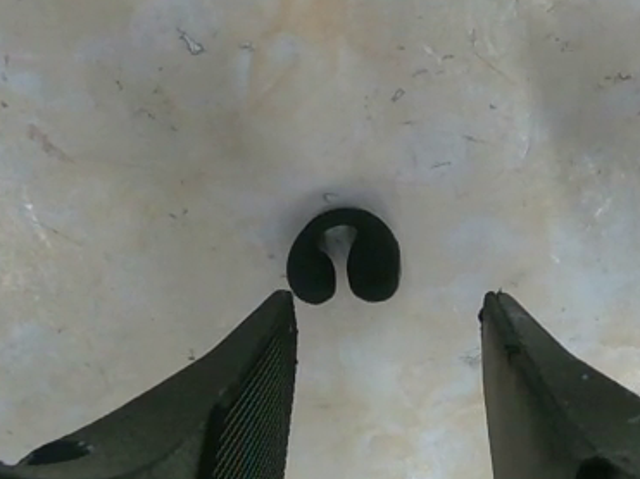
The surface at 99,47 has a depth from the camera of 16.4 cm.
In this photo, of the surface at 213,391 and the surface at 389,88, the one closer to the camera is the surface at 213,391.
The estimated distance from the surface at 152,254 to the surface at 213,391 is 9.0 cm.
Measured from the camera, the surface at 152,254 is 18.0 cm away.
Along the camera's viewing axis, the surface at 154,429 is 8.3 cm out.
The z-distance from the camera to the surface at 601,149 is 17.7 cm.
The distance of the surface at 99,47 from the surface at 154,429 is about 10.7 cm.
